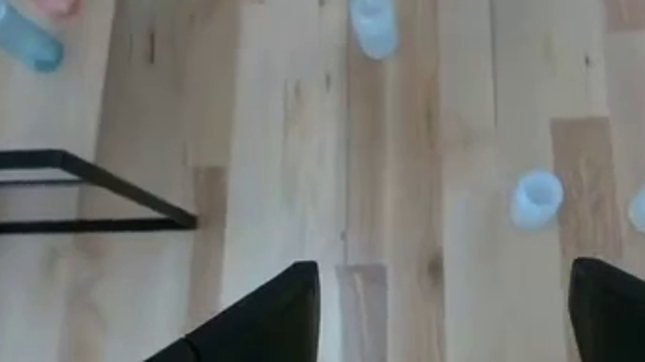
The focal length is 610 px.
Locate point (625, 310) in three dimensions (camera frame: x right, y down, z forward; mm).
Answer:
(42, 18, 81)

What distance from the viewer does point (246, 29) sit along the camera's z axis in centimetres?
55.1

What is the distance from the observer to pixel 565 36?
0.49m

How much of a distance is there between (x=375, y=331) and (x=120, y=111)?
0.29 metres

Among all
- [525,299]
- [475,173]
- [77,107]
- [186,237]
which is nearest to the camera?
[77,107]

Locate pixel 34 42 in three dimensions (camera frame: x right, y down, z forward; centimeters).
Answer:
(-16.8, -8.2, 37.7)

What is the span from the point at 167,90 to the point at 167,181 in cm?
8.3

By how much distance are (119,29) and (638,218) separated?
38.6 centimetres

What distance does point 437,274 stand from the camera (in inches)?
18.12

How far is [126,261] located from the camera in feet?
1.69

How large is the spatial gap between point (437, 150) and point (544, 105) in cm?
9.4

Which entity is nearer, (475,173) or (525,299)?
(525,299)

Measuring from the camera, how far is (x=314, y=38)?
53.6cm

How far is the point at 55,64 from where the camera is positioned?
0.40 meters

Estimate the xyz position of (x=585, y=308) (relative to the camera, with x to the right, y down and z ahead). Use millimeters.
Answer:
(43, 21, 95)

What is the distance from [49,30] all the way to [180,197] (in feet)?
0.55

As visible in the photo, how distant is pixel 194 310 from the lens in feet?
1.62

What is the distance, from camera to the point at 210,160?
524 mm

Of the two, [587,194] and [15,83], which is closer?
[15,83]

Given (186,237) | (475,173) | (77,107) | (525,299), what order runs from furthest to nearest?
(186,237), (475,173), (525,299), (77,107)

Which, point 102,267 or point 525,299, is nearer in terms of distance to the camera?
point 525,299

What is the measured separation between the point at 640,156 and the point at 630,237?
0.213 feet

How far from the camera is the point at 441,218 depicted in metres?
0.47
